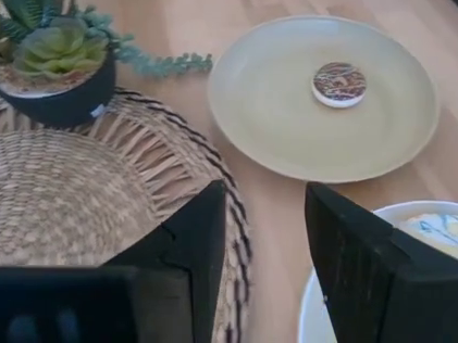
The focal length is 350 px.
Where the potted spiky green plant is the reference, is the yellow plate at (x=256, y=115) right or left of it in the photo?
Answer:
right
The yellow plate at (x=256, y=115) is the goal: which vertical direction on screen gets the potted spiky green plant there?
Answer:
down
The small brown-streaked donut doesn't move. Which way, right or left, does the yellow plate at (x=256, y=115) need to travel in the image to reach it?
Answer:
right
Is the small brown-streaked donut wider than 3 centimetres across? Write 1 for yes and 0 for no.
Answer:
1
